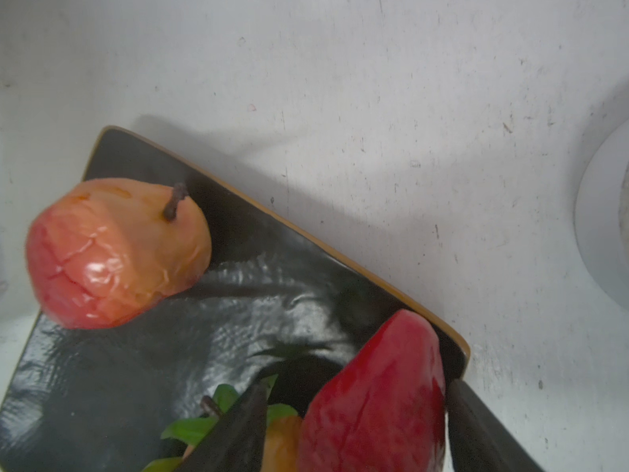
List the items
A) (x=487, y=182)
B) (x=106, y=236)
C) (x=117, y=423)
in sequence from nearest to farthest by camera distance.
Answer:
(x=106, y=236) → (x=487, y=182) → (x=117, y=423)

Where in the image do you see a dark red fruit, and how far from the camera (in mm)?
(376,401), 73 mm

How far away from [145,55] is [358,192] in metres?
0.141

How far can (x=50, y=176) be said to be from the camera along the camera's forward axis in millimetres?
176

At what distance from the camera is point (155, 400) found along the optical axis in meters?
0.144

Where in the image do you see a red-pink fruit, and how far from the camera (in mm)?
[115,252], 92 mm

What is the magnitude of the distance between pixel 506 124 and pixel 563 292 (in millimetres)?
73

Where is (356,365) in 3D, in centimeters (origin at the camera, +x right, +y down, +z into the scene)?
(1.4, 3.8, 8.3)

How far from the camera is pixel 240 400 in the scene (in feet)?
0.264

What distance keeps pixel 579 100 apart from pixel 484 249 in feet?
0.230

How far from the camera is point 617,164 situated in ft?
0.303

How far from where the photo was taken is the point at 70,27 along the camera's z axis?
17.0cm

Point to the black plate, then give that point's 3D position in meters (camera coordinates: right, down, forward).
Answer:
[190, 327], at (-0.062, 0.043, 0.138)

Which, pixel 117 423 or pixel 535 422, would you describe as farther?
pixel 117 423

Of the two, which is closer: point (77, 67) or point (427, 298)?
point (427, 298)

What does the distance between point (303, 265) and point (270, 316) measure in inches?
1.16

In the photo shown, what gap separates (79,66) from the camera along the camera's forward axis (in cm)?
16.9

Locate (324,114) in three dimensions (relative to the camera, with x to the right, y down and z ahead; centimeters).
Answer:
(0.6, -5.7, 13.3)

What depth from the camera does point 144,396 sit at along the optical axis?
0.478 feet

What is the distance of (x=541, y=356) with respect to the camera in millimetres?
111
